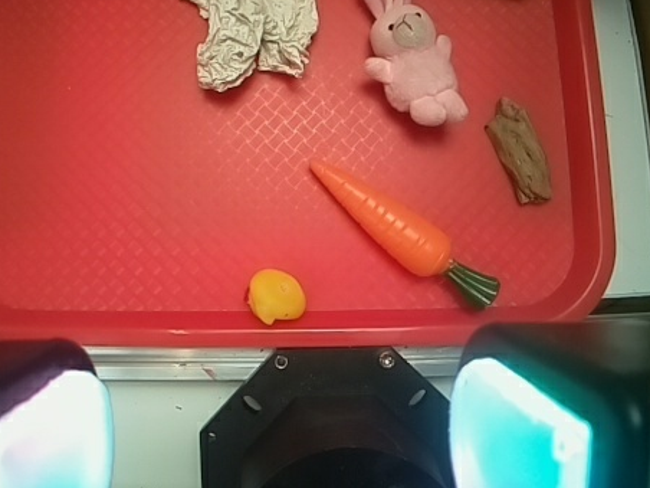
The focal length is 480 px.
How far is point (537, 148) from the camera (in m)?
0.273
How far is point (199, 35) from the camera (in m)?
0.300
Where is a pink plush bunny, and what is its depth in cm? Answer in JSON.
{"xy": [412, 62], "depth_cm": 26.8}
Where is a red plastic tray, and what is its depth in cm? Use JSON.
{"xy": [114, 197], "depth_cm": 29.1}
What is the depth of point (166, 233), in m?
0.287
